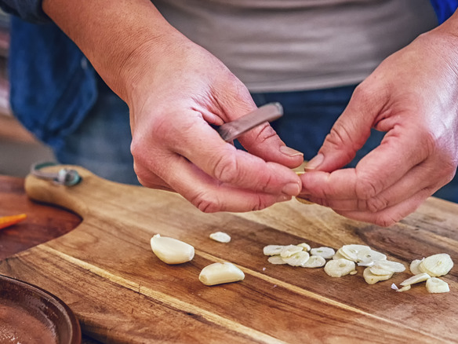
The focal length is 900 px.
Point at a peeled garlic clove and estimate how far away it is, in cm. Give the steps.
Pixel: (220, 273)
Edge pixels: (200, 275), (243, 272)
Size in the image = sqrt((243 - 200)^2 + (275 - 272)^2) = 43 px
True size: about 2.8 cm
Distance = focal length * true size / size in the image = 900 * 2.8 / 43 = 58.6 cm
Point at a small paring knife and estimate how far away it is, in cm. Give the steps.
Pixel: (250, 121)
Edge pixels: (219, 134), (281, 106)
Size in the image = sqrt((281 - 219)^2 + (134 - 106)^2) = 68 px
True size: about 4.0 cm
Distance = focal length * true size / size in the image = 900 * 4.0 / 68 = 52.9 cm
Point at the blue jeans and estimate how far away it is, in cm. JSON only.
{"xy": [290, 127], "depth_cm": 75.8}
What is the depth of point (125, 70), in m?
0.605
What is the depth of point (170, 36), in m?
0.597
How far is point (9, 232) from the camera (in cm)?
66.6
